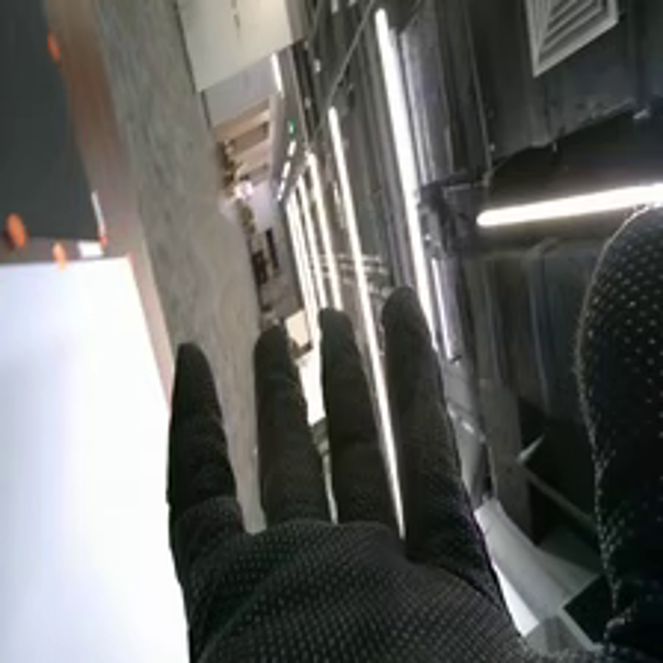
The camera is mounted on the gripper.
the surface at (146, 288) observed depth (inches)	18.1
